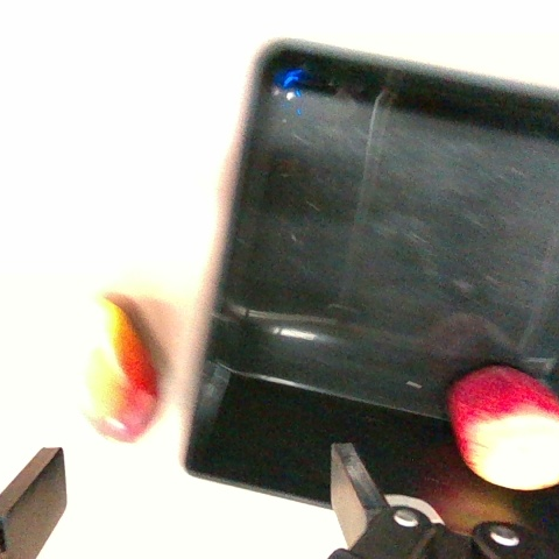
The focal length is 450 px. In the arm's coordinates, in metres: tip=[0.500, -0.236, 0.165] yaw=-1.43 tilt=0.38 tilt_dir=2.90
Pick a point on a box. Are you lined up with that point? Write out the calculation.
Box: pixel (238, 280)
Where the gripper would land: (250, 265)
Offset right in the image ≈ -0.009 m
Offset up in the image ≈ -0.012 m
Image right, in the arm's axes = (cos(yaw), sin(yaw)) = (cos(-1.43), sin(-1.43)) = (0.140, -0.990)
Image up, in the arm's axes = (-sin(yaw), cos(yaw)) = (0.990, 0.140)
Move = offset right × image right + offset up × image up = -0.009 × (0.140, -0.990) + (-0.012) × (0.990, 0.140) = (-0.013, 0.007) m
New position = tip + move = (0.500, -0.236) + (-0.013, 0.007) = (0.487, -0.229) m
Length of the move = √((-0.013)² + 0.007²) = 0.015 m
Lined up (within 0.02 m)? 0.015 < 0.02, so yes
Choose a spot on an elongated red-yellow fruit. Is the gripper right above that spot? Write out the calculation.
Elongated red-yellow fruit: pixel (120, 367)
Where the gripper would land: (250, 265)
Offset right in the image ≈ -0.090 m
Offset up in the image ≈ -0.067 m
Image right, in the arm's axes = (cos(yaw), sin(yaw)) = (cos(-1.43), sin(-1.43)) = (0.140, -0.990)
Image up, in the arm's axes = (-sin(yaw), cos(yaw)) = (0.990, 0.140)
Move = offset right × image right + offset up × image up = -0.090 × (0.140, -0.990) + (-0.067) × (0.990, 0.140) = (-0.079, 0.080) m
New position = tip + move = (0.500, -0.236) + (-0.079, 0.080) = (0.421, -0.156) m
Length of the move = √((-0.079)² + 0.080²) = 0.112 m
Lined up (within 0.02 m)? 0.112 ≥ 0.02, so no
